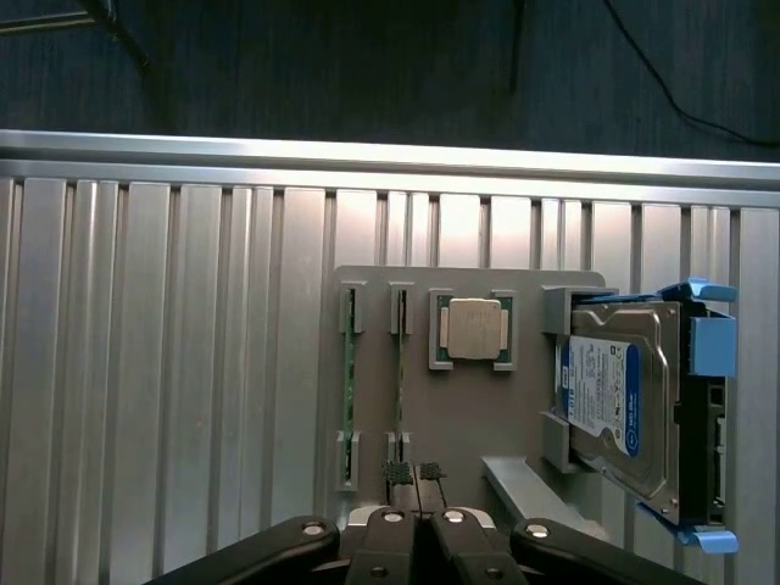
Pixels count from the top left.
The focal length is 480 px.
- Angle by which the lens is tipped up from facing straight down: 3°
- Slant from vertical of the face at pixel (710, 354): 86°
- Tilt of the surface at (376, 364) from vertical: 88°
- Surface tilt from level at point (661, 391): 85°
